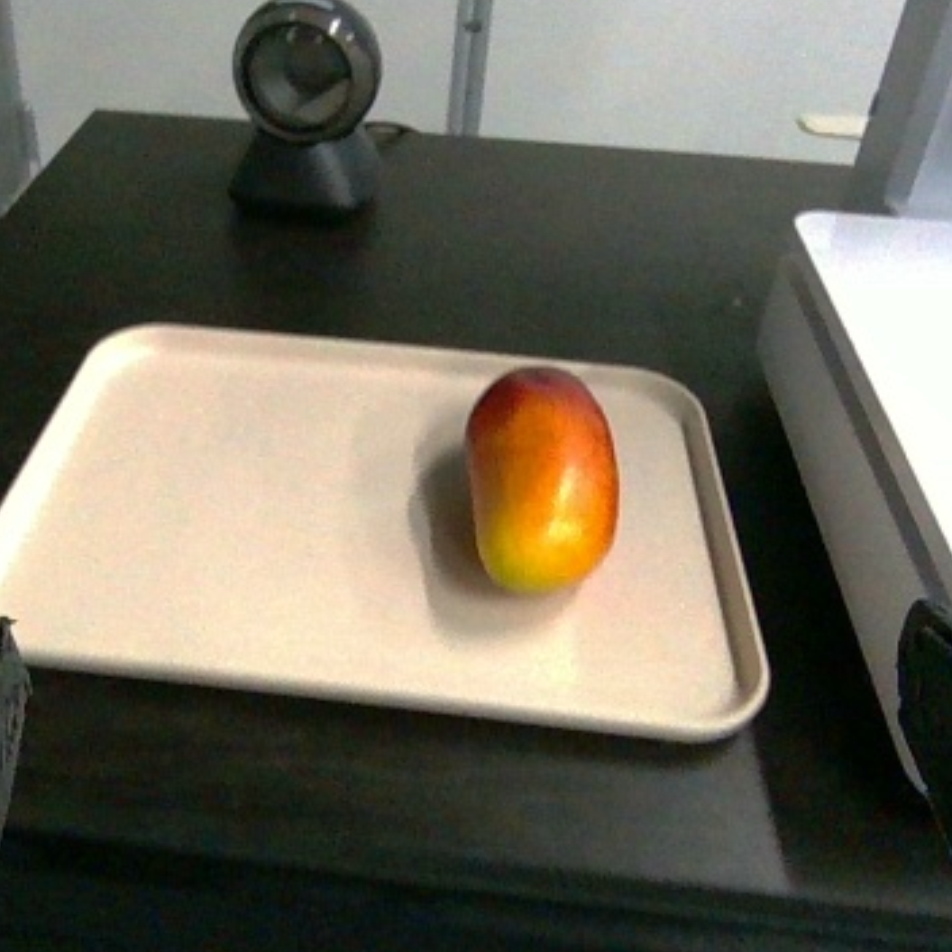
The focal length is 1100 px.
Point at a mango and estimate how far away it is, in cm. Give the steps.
Location: (539, 450)
Edge pixels: (469, 478), (617, 478)
Size in pixels = 617 − 469 = 148 px
Real size ≈ 5.7 cm
Distance = focal length × real size ÷ size in pixels = 1100 × 5.7 ÷ 148 = 42.4 cm
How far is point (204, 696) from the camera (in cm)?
39.2
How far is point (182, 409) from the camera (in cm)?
52.3
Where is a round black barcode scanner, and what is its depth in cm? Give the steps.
Location: (306, 60)
Edge pixels: (241, 102), (370, 105)
Size in pixels = √((370 − 241)² + (105 − 102)²) = 129 px
Real size ≈ 8.0 cm
Distance = focal length × real size ÷ size in pixels = 1100 × 8.0 ÷ 129 = 68.2 cm
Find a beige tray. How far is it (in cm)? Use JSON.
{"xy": [239, 507], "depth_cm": 46.7}
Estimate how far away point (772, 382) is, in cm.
51.8
